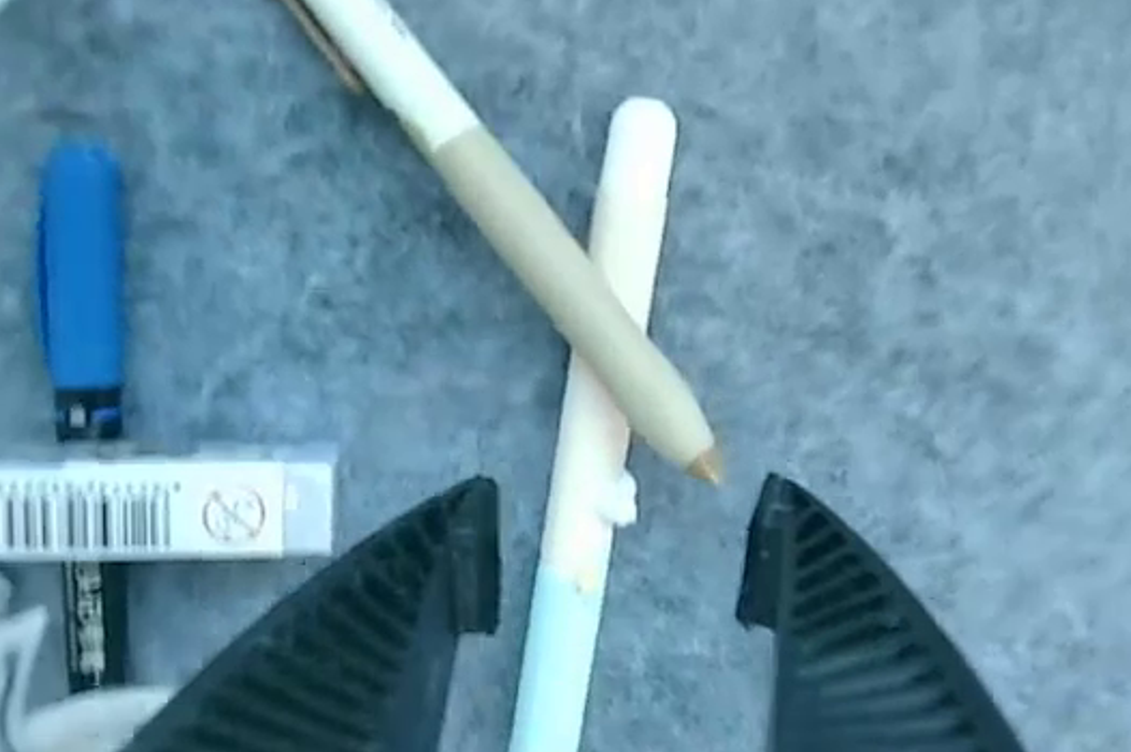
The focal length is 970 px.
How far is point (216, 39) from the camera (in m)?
0.17
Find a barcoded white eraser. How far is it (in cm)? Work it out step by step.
Pixel: (241, 505)
Edges: (139, 456), (139, 559)
Size in pixels = 559 − 456 = 103 px
Physical size ≈ 1.7 cm
Depth = focal length × physical size / size in pixels = 970 × 1.7 / 103 = 16.0 cm
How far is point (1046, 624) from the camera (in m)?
0.17
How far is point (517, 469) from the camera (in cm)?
17.5
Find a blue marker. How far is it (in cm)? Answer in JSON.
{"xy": [80, 190], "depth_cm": 16.9}
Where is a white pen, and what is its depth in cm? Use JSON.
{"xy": [592, 484], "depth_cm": 16.7}
